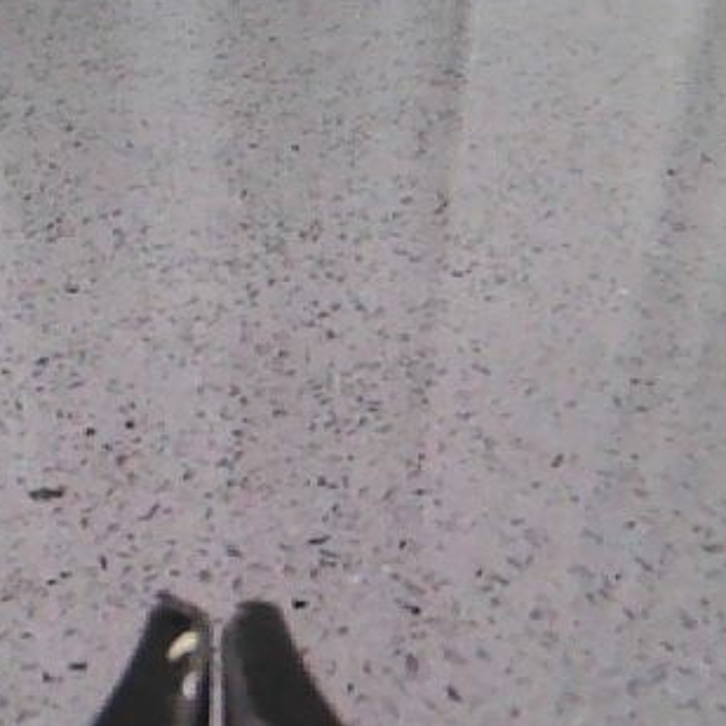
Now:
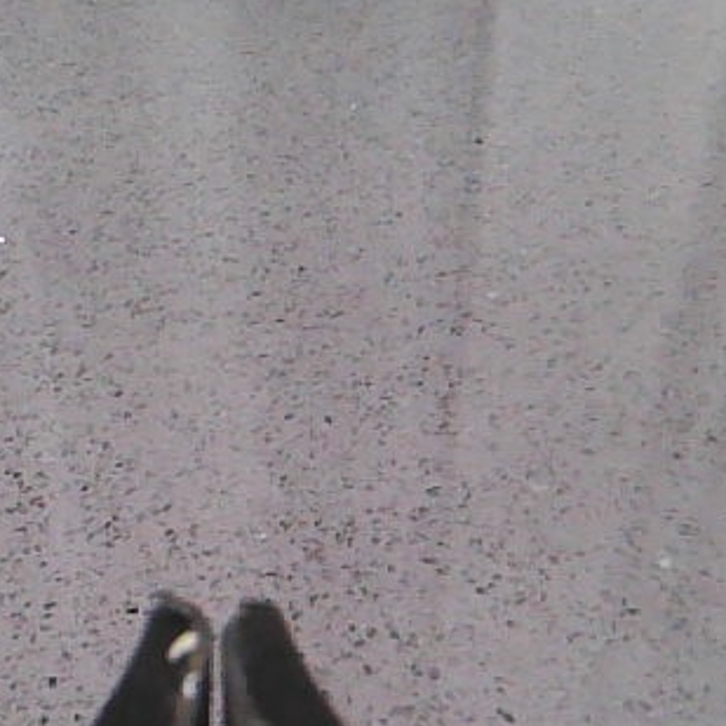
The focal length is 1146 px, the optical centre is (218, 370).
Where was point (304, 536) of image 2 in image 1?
[265, 233]
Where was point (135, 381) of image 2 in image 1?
[88, 119]
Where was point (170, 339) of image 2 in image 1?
[128, 89]
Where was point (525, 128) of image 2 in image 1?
out of view
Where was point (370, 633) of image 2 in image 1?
[334, 306]
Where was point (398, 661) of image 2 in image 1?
[364, 327]
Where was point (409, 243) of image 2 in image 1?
[388, 21]
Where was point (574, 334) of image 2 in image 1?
[561, 86]
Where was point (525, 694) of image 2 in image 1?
[504, 352]
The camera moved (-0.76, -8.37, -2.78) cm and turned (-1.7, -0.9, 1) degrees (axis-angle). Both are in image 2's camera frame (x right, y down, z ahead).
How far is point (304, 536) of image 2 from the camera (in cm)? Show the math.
Same point in image 1: (265, 233)
Lens distortion: small
Without the rotation = (265, 233) rotated by (1.7, 0.9, -1) degrees = (281, 197)
Shift in y = 197 − 536 = -339 px
Pixels from centre = 197 − 370 = -173 px
Depth = (focal length × move down − pixels from centre × move ahead) ÷ shift = (1146 × (-8.37) − (-173) × (-2.78)) ÷ (-339) = (-9592.02 − 480.94) ÷ (-339) = -10072.96 ÷ (-339) = 29.7 cm
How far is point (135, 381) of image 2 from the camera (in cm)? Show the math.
Same point in image 1: (88, 119)
Lens distortion: small
Without the rotation = (88, 119) rotated by (1.7, 0.9, -1) degrees = (101, 86)
Shift in y = 86 − 381 = -295 px
Pixels from centre = 86 − 370 = -284 px
Depth = (focal length × move down − pixels from centre × move ahead) ÷ shift = (1146 × (-8.37) − (-284) × (-2.78)) ÷ (-295) = (-9592.02 − 789.52) ÷ (-295) = -10381.54 ÷ (-295) = 35.2 cm
